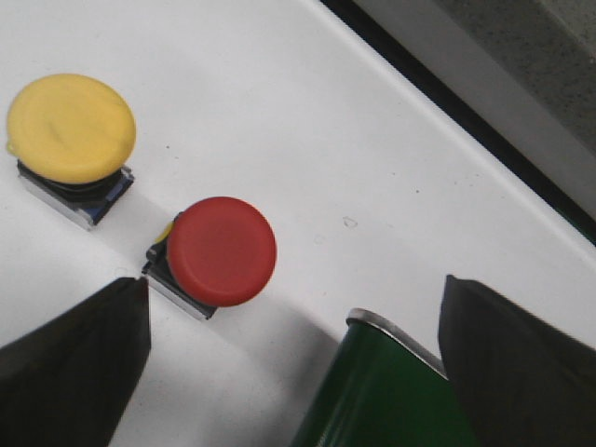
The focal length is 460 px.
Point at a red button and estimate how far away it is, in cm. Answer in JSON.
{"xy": [222, 250], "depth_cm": 16.0}
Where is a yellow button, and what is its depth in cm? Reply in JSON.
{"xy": [71, 127], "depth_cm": 15.1}
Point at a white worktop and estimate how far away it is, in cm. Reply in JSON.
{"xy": [279, 112], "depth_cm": 27.3}
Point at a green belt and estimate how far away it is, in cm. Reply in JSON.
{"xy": [381, 392], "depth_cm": 17.4}
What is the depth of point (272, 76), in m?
0.278
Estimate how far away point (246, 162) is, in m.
0.255
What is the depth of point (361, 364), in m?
0.176
